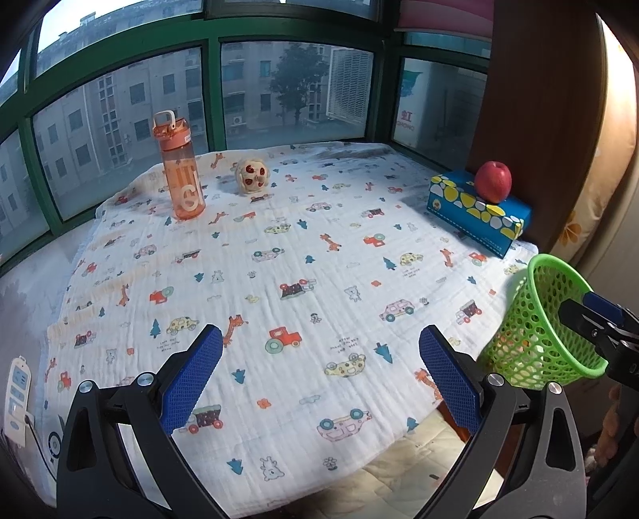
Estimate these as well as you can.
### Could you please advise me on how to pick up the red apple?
Grip it gently around its sides and lift it straight up so it doesn't bruise or roll away.

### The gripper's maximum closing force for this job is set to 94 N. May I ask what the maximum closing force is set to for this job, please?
94 N

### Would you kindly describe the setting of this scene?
It is an indoor spot beside curved, green-framed windows, with buildings visible outside.

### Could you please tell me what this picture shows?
The picture shows a white cloth printed with vehicles and animals spread by a window, with an orange bottle, a small round object, a red apple on a blue box, and a green basket on it or near its edges, and black gripper jaws in the foreground.

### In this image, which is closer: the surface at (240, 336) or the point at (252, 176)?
surface at (240, 336)

